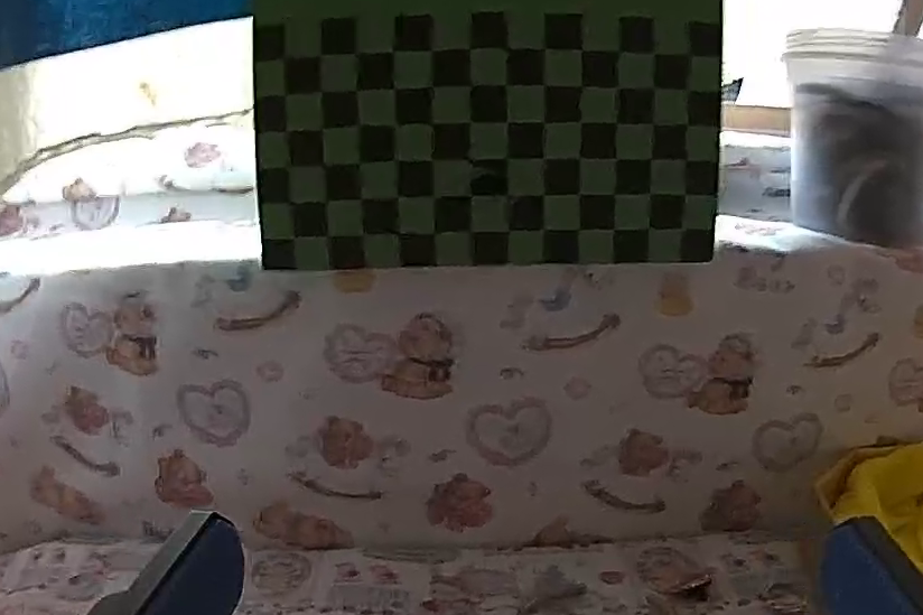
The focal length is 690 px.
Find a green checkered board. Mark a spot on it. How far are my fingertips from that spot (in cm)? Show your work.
Where the fingertips would meet: at (525, 497), depth: about 13.1 cm
Green checkered board: at (477, 134), depth: about 23.6 cm
Forward = object depth - fingertip depth = 23.6 - 13.1 = 10.5 cm
Right of the fingertips: about -1.7 cm
Down from the fingertips: about -9.9 cm
Total distance = sqrt(forward^2 + right^2 + down^2) = sqrt(10.5^2 + (-1.7)^2 + (-9.9)^2) = 14.5 cm
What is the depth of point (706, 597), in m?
0.272
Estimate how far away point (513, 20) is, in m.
0.224
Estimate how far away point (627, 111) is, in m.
0.238
